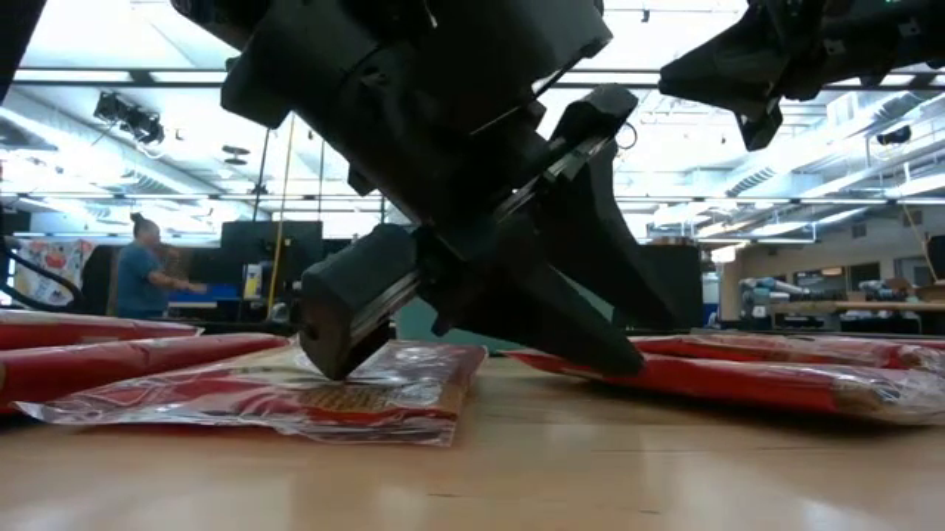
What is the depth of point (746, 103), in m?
0.352
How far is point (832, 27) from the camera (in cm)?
27.8
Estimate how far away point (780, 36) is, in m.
0.300
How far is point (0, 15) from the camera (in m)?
0.342
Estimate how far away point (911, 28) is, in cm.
29.8
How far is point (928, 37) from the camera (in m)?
0.304
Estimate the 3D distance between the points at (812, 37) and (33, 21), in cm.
54.1
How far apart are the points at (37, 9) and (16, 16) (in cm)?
1.4
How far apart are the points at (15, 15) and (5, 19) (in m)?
0.007
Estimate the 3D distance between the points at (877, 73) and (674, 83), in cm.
12.9
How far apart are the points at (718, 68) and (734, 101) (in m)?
0.036
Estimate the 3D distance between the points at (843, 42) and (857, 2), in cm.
5.6
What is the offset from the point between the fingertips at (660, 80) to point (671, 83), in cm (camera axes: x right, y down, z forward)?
0.9, 0.1, 0.3
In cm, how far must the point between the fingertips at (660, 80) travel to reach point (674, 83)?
1.1
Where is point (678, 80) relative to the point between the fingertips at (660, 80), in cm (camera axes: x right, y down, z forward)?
0.8, 0.4, -1.1
